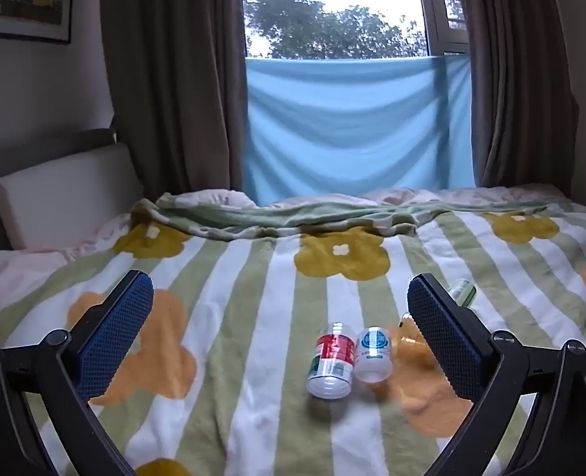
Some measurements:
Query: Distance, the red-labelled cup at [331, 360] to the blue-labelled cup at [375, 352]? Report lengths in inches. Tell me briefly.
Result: Around 2.6 inches.
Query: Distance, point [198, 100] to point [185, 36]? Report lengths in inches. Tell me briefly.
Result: Around 10.3 inches.
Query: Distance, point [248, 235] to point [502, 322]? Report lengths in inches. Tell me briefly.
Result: Around 27.6 inches.
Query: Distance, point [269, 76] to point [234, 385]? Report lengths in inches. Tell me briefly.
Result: Around 45.9 inches.
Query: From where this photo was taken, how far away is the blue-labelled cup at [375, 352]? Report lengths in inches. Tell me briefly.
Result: Somewhere near 16.6 inches.
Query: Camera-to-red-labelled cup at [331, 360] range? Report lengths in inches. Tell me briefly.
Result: The camera is 16.5 inches from the red-labelled cup at [331, 360].
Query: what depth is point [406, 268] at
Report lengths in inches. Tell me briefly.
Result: Estimated at 27.5 inches.
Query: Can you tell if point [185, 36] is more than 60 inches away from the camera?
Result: no
